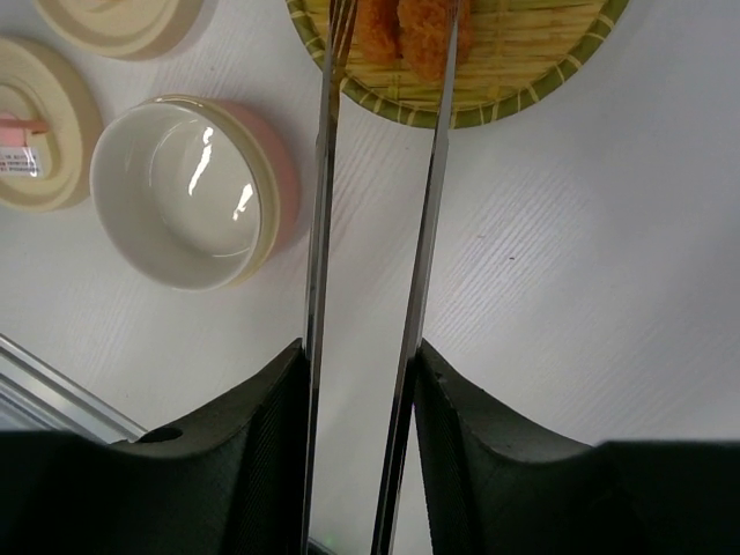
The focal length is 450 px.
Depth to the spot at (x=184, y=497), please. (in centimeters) 4.9 cm
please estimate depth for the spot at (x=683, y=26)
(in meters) 0.225 m
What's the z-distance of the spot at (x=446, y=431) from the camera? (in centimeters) 8.0 cm
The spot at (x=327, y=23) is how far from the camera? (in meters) 0.243 m
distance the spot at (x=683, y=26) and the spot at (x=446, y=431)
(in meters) 0.256 m
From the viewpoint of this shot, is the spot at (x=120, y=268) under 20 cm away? no
